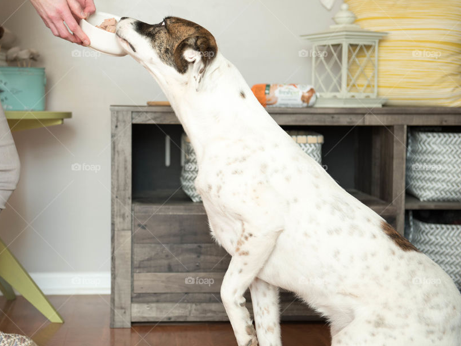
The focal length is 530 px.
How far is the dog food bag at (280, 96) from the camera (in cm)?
235.7
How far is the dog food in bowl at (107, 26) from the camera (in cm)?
185.3
